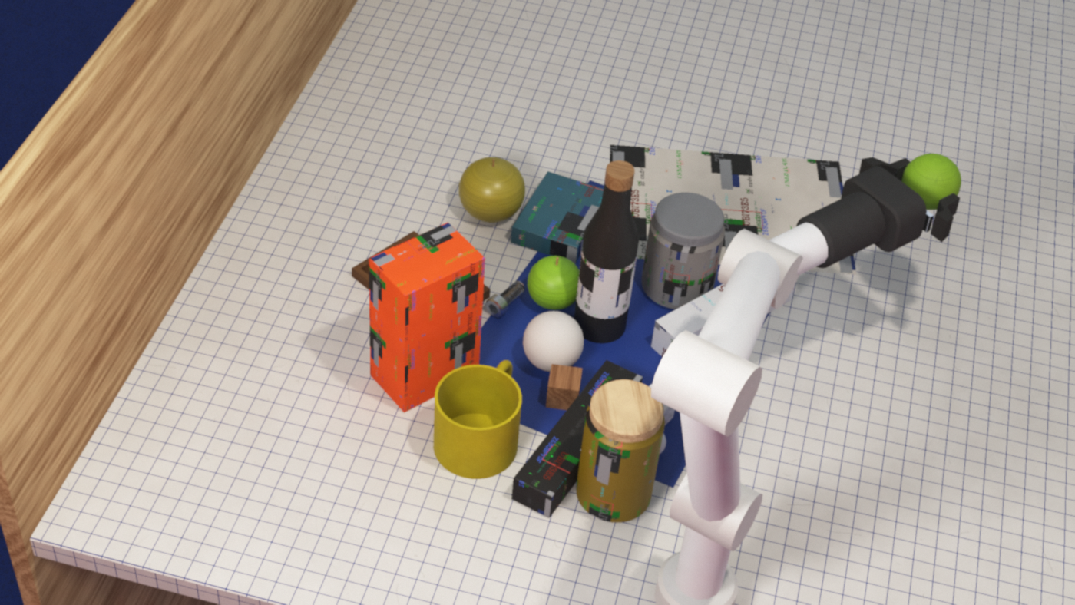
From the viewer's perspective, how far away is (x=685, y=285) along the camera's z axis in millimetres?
1800

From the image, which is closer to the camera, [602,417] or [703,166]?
[602,417]

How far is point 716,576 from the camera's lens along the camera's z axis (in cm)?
149.0

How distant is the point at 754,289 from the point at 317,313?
1.900ft

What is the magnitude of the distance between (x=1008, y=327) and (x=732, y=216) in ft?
1.162

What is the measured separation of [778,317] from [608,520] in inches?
14.68

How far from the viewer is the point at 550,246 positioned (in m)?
1.875

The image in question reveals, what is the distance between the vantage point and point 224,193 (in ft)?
6.149

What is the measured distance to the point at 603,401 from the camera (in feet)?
5.050

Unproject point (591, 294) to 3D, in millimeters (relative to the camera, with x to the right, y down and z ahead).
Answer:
(59, -9, 1741)

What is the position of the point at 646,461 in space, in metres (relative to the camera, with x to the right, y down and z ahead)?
(0.106, 0.155, 1.547)

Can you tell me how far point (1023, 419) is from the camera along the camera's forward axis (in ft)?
5.743

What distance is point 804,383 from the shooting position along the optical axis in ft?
5.798

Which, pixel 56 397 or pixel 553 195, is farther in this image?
pixel 553 195

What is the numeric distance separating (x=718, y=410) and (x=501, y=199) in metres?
0.743

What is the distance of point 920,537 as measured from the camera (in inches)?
64.02

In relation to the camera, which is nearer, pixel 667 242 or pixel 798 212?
pixel 667 242
